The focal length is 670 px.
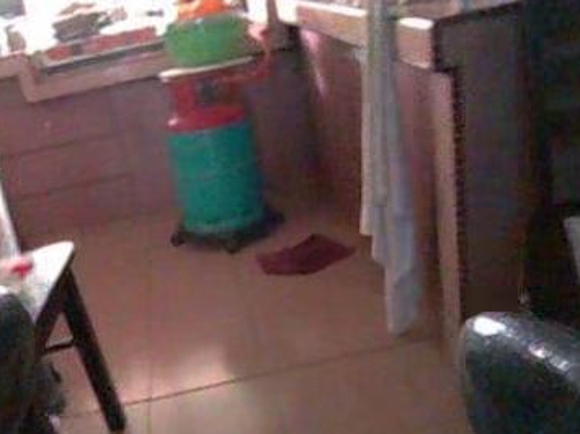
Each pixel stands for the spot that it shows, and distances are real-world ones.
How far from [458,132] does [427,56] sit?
0.135 metres

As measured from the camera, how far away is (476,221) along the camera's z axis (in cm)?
122.3

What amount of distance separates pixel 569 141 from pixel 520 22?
0.641 feet

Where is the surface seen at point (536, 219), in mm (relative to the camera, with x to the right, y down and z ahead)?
(348, 6, 997)

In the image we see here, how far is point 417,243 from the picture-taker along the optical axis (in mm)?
1445

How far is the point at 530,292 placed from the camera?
82.0 centimetres

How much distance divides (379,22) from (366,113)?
7.02 inches

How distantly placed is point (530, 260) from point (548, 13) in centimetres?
36.1

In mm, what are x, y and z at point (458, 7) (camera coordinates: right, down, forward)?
(257, -324, 1109)

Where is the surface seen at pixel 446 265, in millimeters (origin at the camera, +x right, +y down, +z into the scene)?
(294, 94, 1302)

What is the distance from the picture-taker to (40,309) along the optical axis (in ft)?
3.252

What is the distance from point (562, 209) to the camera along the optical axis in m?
1.016

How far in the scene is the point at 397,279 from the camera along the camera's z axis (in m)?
1.496

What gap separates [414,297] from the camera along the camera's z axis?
1.515 m

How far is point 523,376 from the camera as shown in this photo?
9.1 centimetres

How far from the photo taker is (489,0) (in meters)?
1.105
